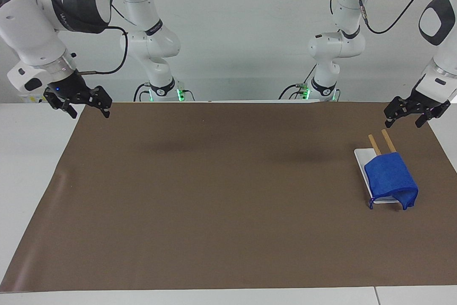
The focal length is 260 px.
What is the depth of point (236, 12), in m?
1.508
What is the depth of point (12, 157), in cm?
103.7
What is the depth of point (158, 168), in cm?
101.9
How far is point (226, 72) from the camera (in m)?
1.850
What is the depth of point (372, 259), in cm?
83.5
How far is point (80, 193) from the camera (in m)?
0.950
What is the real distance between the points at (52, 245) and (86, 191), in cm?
19.8
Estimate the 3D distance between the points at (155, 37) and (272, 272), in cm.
98.6
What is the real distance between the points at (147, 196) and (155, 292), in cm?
32.5
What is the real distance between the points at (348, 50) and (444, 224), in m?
0.768
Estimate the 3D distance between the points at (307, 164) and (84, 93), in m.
0.788
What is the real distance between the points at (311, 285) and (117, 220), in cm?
67.5
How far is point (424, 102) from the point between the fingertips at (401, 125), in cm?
12.8
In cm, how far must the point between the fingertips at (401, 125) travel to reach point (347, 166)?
32.5
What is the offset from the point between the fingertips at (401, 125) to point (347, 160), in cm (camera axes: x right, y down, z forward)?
-3.5, 11.0, 30.8
